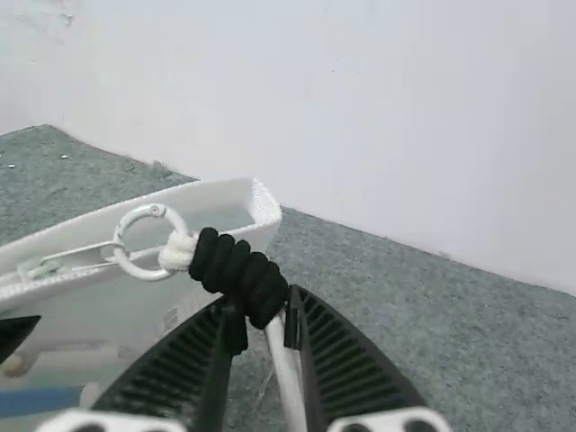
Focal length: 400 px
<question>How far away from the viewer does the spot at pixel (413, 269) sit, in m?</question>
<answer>roughly 0.464 m</answer>
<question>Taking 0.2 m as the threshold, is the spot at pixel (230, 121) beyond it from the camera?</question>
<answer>yes</answer>
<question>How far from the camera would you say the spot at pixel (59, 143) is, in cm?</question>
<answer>roughly 66.4 cm</answer>
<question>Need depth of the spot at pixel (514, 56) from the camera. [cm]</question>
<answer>roughly 37.2 cm</answer>
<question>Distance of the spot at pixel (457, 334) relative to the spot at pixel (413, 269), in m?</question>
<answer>roughly 0.090 m</answer>
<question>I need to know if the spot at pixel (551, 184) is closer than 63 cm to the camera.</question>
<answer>yes</answer>
